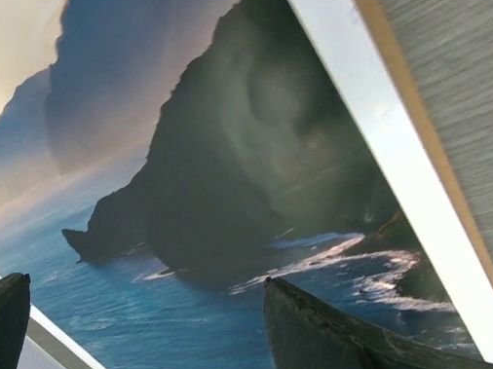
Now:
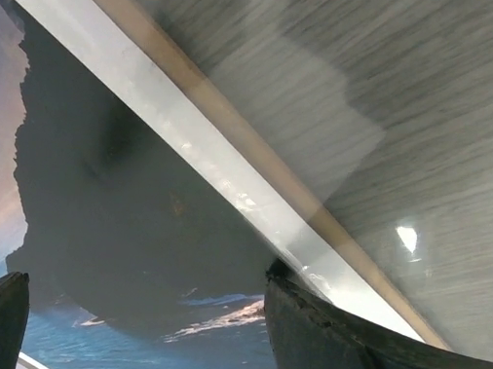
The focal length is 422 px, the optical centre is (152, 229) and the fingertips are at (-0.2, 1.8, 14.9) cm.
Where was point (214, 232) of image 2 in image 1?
[337, 167]
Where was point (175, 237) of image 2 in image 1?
[296, 173]
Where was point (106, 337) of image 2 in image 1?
[166, 292]
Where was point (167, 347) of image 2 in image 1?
[229, 300]
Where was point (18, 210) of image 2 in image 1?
[144, 145]
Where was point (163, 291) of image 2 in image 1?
[256, 234]
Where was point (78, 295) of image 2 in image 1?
[158, 243]
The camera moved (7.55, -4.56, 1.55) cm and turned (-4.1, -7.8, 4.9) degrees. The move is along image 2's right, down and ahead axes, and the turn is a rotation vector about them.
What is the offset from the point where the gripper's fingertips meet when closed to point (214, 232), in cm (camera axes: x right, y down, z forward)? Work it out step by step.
Same point in image 1: (337, 167)
Lens distortion: small
With the camera's turn undone = (337, 167) rotated by (4.1, 7.8, -4.9) degrees = (406, 110)
Shift in x = 406 - 214 = 192 px
Pixels from centre = 406 - 152 = 254 px
Depth = (focal length × move right - pixels from centre × move ahead) / shift = (422 × 7.55 - 254 × 1.55) / 192 = (3186.1 - 393.7) / 192 = 2792.4 / 192 = 14.5 cm
Right of the camera = (x - centre x) × depth / focal length = (214 - 152) × 14.5 / 422 = 2.1 cm
Down from the camera = (y - centre y) × depth / focal length = (232 - 229) × 14.5 / 422 = 0.1 cm
Offset = (right, down, depth) - fingertips = (2.1, 0.1, 14.5) - (-0.2, 1.8, 14.9) = (2.3, -1.7, -0.4) cm
Between the fingers? maybe
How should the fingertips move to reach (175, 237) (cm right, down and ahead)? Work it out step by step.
Same point in image 1: (296, 173)
Lens distortion: small
With the camera's turn undone = (296, 173) rotated by (4.1, 7.8, -4.9) degrees = (359, 122)
Shift in x = 359 - 175 = 184 px
Pixels from centre = 359 - 152 = 207 px
Depth = (focal length × move right - pixels from centre × move ahead) / shift = (422 × 7.55 - 207 × 1.55) / 184 = (3186.1 - 320.85) / 184 = 2865.25 / 184 = 15.6 cm
Right of the camera = (x - centre x) × depth / focal length = (175 - 152) × 15.6 / 422 = 0.9 cm
Down from the camera = (y - centre y) × depth / focal length = (237 - 229) × 15.6 / 422 = 0.3 cm
Offset = (right, down, depth) - fingertips = (0.9, 0.3, 15.6) - (-0.2, 1.8, 14.9) = (1.1, -1.5, 0.7) cm
Between the fingers? no
